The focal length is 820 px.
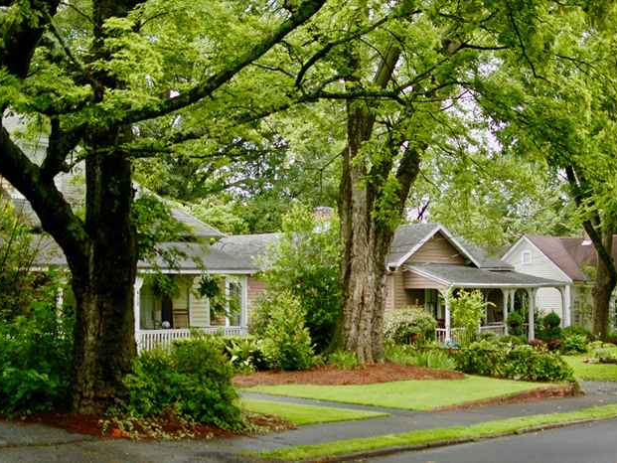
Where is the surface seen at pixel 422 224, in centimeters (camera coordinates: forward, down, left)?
(4140, -38, -578)

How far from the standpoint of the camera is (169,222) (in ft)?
45.9

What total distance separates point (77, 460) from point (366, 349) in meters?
14.6

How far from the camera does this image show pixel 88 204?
496 inches

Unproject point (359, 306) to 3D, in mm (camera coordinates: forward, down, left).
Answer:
(23858, 2187, -1477)

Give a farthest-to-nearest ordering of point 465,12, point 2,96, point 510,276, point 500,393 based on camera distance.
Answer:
point 510,276 → point 500,393 → point 465,12 → point 2,96

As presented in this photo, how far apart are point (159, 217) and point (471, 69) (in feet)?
18.7

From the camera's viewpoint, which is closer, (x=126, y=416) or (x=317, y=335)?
(x=126, y=416)

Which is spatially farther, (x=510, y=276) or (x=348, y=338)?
(x=510, y=276)

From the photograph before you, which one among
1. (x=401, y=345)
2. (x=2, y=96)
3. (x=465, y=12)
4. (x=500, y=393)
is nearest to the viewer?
(x=2, y=96)

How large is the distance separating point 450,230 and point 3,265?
29152mm

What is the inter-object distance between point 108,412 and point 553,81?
27.3ft

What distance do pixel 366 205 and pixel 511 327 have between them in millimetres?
19675

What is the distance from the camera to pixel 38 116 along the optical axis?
435 inches

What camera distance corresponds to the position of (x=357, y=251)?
24.0 metres

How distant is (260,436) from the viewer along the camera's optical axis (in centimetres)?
1246

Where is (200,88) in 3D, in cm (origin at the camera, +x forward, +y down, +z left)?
(1089, -189, 144)

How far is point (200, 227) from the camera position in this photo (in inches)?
1166

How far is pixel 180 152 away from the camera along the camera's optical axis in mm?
12244

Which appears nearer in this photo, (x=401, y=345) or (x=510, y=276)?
(x=401, y=345)

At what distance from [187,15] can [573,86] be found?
585cm

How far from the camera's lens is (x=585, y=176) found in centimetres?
1355

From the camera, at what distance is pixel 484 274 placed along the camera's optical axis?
38928 mm
